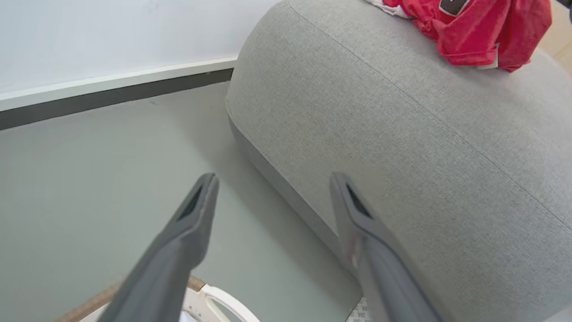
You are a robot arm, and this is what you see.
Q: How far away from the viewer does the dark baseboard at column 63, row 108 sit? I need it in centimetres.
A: The estimated depth of the dark baseboard at column 63, row 108 from the camera is 49.0 cm.
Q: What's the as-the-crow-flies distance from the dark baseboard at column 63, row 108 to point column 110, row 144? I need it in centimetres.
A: The straight-line distance between the dark baseboard at column 63, row 108 and point column 110, row 144 is 11.3 cm.
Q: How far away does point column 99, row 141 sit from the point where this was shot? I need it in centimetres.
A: The depth at point column 99, row 141 is 49.8 cm.
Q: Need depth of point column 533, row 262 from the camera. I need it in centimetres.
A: The range from the camera to point column 533, row 262 is 29.1 cm.
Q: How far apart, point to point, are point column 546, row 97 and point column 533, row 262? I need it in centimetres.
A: Straight-line distance, point column 546, row 97 to point column 533, row 262: 26.1 cm.
